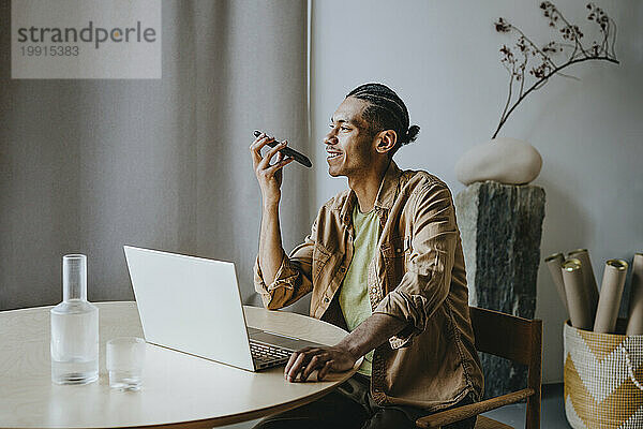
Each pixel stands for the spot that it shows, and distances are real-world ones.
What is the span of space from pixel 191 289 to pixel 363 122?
0.78m

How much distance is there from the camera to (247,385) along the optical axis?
130 centimetres

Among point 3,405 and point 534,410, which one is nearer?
point 3,405

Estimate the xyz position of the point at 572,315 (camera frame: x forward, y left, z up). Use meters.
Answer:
(2.90, -0.98, -0.39)

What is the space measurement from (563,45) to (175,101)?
1751mm

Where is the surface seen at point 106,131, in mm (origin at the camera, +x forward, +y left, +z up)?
(2740, 792, 306)

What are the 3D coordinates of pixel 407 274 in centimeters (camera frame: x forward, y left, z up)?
(169, -20, -13)

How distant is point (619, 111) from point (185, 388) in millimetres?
2845

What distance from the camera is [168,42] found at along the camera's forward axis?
9.11ft

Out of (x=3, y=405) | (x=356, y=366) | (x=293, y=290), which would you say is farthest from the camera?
(x=293, y=290)

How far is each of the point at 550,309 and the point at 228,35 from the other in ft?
6.32

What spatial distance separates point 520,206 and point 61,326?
86.5 inches

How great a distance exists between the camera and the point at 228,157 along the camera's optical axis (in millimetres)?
2865

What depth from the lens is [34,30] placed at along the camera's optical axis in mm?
2680

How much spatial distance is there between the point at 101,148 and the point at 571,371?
6.58 ft

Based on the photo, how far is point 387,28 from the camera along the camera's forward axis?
3.09 meters

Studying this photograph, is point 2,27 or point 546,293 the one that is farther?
point 546,293

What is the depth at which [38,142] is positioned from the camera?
269 cm

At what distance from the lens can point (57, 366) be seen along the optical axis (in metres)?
1.29

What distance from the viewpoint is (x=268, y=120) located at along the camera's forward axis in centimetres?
287

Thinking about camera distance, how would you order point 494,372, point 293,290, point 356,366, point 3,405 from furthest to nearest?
point 494,372 → point 293,290 → point 356,366 → point 3,405

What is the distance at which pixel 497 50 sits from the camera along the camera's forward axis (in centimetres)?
325
